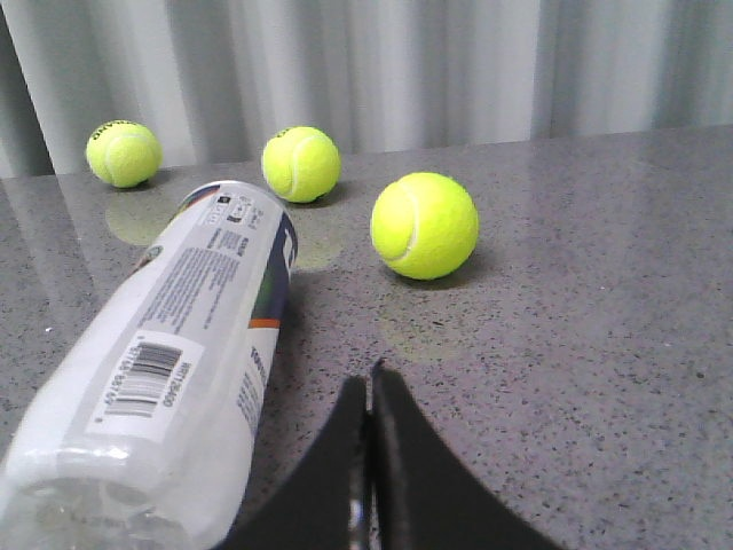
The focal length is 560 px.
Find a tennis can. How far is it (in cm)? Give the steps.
Pixel: (183, 345)
Edges: (68, 354), (263, 396)
Apparent size = sqrt((263 - 68)**2 + (396 - 354)**2) = 199 px
True size ~ 6.5 cm
Distance = focal length * true size / apparent size = 560 * 6.5 / 199 = 18.3 cm
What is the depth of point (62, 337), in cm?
32.7
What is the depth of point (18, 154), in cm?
65.0
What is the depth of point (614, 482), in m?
0.200
